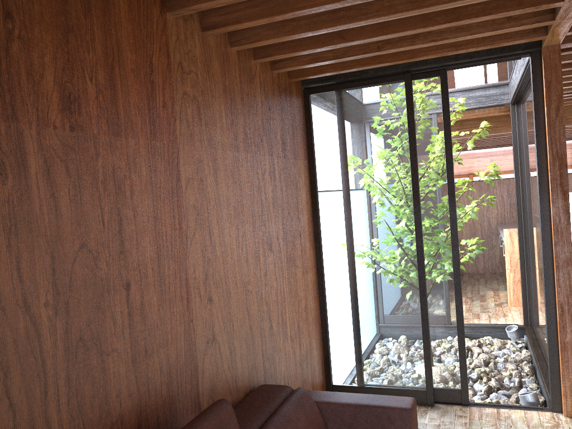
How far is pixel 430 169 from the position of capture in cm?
337

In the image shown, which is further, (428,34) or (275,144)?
(275,144)

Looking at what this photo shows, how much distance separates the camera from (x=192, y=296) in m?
2.06

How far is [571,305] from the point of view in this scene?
3.05 meters

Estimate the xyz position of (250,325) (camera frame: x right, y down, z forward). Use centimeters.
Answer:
(-22, 56, 256)

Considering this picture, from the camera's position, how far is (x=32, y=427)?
1.31 metres

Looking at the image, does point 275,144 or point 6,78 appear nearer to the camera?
point 6,78

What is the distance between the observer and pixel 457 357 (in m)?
3.38

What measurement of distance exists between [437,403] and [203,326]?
2.07 metres

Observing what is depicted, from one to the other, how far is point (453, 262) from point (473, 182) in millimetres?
5396

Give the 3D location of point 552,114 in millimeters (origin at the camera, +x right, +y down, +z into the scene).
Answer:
(1573, -628, 3018)

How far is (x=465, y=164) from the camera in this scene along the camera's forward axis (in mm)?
8373

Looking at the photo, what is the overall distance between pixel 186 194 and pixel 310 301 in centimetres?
166

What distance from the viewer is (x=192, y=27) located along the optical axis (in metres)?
2.20

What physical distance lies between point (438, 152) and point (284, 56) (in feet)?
4.15

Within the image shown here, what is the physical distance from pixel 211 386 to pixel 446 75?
2433 mm

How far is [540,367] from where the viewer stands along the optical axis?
154 inches

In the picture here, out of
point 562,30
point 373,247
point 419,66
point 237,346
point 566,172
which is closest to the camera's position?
point 237,346

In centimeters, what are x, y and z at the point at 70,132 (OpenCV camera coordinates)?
(-67, -26, 149)

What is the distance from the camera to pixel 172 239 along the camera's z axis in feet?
6.42

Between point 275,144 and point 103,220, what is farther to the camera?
point 275,144

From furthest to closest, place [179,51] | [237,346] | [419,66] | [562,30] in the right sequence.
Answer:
[419,66]
[562,30]
[237,346]
[179,51]

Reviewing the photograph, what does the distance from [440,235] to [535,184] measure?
3.66 feet
